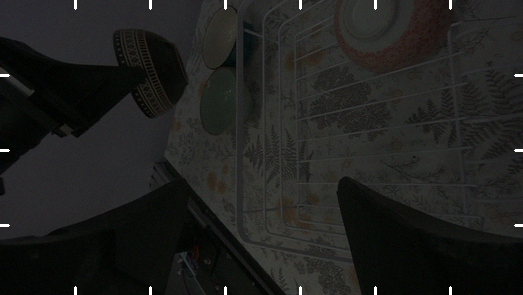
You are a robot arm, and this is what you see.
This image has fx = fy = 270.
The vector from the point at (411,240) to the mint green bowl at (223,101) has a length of 45.8 centimetres.
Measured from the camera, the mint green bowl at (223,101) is 50.2 centimetres away.
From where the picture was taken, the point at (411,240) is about 7.5 centimetres away.
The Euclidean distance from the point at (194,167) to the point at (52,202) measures 39.3 centimetres.
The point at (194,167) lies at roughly 63.2 centimetres from the camera.
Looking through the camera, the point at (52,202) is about 67.9 centimetres away.
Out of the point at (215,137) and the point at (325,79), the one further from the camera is the point at (215,137).
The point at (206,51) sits 51.3 centimetres from the camera.
